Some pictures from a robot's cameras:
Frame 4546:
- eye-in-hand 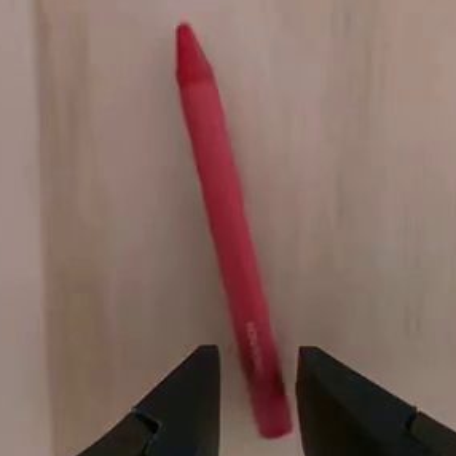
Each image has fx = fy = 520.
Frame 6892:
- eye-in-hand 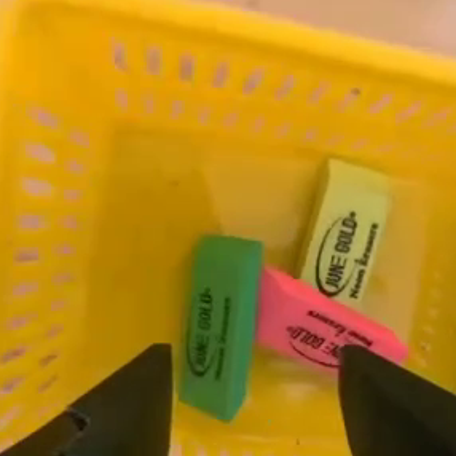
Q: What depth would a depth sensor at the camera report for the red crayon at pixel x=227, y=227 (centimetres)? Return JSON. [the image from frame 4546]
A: {"answer_cm": 10.3}
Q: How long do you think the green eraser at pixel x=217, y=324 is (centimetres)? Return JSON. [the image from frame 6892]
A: {"answer_cm": 4.8}
